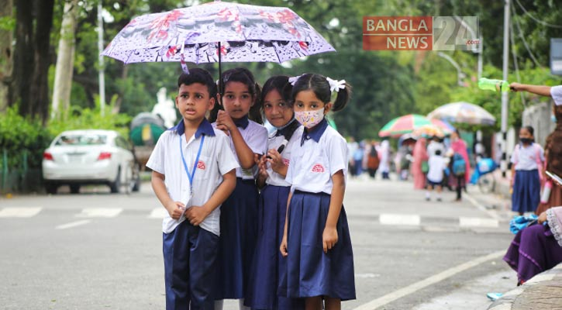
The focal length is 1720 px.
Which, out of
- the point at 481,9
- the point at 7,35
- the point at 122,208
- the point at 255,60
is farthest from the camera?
the point at 481,9

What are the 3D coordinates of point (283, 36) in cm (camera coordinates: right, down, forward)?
(1, -71, 1026)

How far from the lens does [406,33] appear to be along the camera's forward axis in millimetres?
14483

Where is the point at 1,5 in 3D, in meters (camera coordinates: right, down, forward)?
(-6.86, -3.66, 42.05)

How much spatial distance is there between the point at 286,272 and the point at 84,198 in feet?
90.9

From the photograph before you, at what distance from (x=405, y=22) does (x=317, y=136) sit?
16.2 ft

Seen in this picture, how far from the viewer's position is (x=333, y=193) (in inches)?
391

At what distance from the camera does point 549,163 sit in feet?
52.3

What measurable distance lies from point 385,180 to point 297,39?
6014 centimetres

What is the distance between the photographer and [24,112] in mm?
42542

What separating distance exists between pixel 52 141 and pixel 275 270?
109ft

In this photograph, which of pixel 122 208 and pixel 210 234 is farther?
pixel 122 208

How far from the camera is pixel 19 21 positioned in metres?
41.1

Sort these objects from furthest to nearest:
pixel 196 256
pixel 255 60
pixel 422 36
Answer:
pixel 422 36, pixel 255 60, pixel 196 256

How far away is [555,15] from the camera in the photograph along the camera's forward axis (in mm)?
39372

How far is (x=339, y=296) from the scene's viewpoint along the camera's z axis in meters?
9.98

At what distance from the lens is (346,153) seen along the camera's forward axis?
10.2m

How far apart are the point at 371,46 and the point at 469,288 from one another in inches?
90.8

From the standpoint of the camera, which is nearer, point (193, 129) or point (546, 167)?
point (193, 129)

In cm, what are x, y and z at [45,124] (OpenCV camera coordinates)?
(-605, -79, 4403)

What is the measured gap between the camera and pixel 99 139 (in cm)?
4108

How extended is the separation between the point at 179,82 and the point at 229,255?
3.54 ft

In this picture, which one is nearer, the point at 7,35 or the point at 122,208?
the point at 122,208
